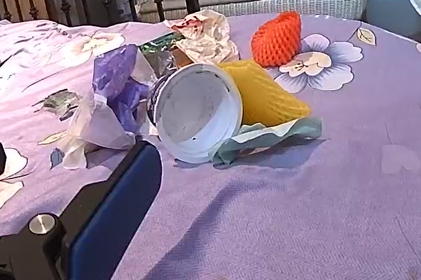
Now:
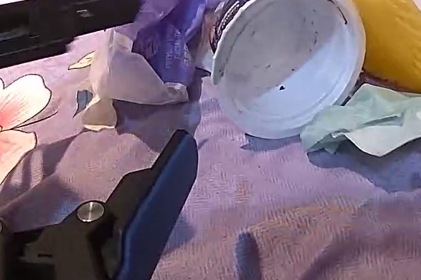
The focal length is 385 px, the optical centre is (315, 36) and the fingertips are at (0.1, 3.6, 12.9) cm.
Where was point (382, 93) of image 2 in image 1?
[254, 128]
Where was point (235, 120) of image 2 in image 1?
[168, 148]
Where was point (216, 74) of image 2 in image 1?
[154, 118]
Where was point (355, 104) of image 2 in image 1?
[238, 135]
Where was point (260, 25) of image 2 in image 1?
[178, 96]
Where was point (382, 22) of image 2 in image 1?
[249, 85]
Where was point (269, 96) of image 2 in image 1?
[187, 142]
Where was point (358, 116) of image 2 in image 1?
[240, 139]
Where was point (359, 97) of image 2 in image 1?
[240, 132]
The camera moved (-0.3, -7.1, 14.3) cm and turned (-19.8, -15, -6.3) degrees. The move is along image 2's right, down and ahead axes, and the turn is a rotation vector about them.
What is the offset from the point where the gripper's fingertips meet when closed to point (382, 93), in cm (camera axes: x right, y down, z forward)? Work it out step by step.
Same point in image 1: (254, 128)
Lens distortion: small
Without the rotation = (254, 128) rotated by (19.8, 15, 6.3) degrees = (354, -9)
Disparity in y = -9 - 93 = -102 px
Pixels from centre = -9 - 36 = -45 px
Depth = (focal length · move down - pixels from centre · move ahead) / disparity = (385 · (-7.1) - (-45) · 14.3) / (-102) = (-2733.5 - (-643.5)) / (-102) = -2090 / (-102) = 20.5 cm
Right of the camera = (x - centre x) · depth / focal length = (382 - 315) · 20.5 / 385 = 3.6 cm
Down from the camera = (y - centre y) · depth / focal length = (93 - 36) · 20.5 / 385 = 3.0 cm
From the fingertips = (right, down, depth) - fingertips = (3.6, 3.0, 20.5) - (0.1, 3.6, 12.9) = (3.5, -0.6, 7.6) cm
Between the fingers? no
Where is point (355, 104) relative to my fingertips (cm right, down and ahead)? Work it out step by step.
Same point in image 1: (238, 135)
Lens distortion: small
Without the rotation = (238, 135) rotated by (19.8, 15, 6.3) degrees = (339, -4)
Disparity in y = -4 - 104 = -108 px
Pixels from centre = -4 - 36 = -40 px
Depth = (focal length · move down - pixels from centre · move ahead) / disparity = (385 · (-7.1) - (-40) · 14.3) / (-108) = (-2733.5 - (-572)) / (-108) = -2161.5 / (-108) = 20.0 cm
Right of the camera = (x - centre x) · depth / focal length = (355 - 315) · 20.0 / 385 = 2.1 cm
Down from the camera = (y - centre y) · depth / focal length = (104 - 36) · 20.0 / 385 = 3.5 cm
From the fingertips = (right, down, depth) - fingertips = (2.1, 3.5, 20.0) - (0.1, 3.6, 12.9) = (2.0, -0.1, 7.1) cm
Between the fingers? no
